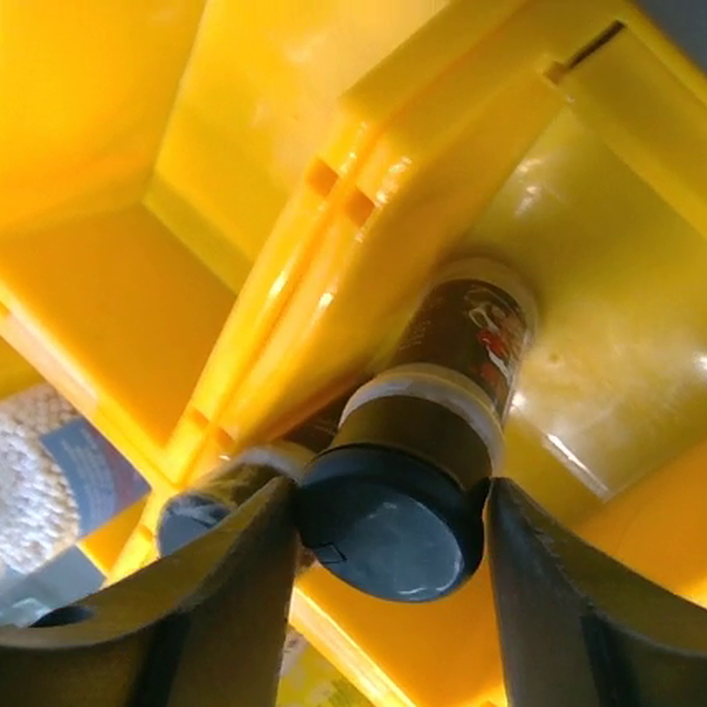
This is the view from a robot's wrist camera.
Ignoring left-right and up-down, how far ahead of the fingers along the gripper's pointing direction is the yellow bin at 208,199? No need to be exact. Looks like 14 cm.
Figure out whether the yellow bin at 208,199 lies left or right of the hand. Left for the yellow bin at 208,199.
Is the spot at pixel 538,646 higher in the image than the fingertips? No.
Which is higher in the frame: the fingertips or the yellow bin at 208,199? In the frame, the yellow bin at 208,199 appears higher than the fingertips.
